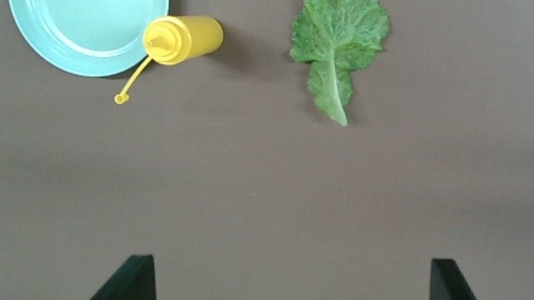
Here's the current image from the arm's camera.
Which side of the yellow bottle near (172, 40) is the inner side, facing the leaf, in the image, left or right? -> right
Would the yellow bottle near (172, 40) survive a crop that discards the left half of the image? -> no
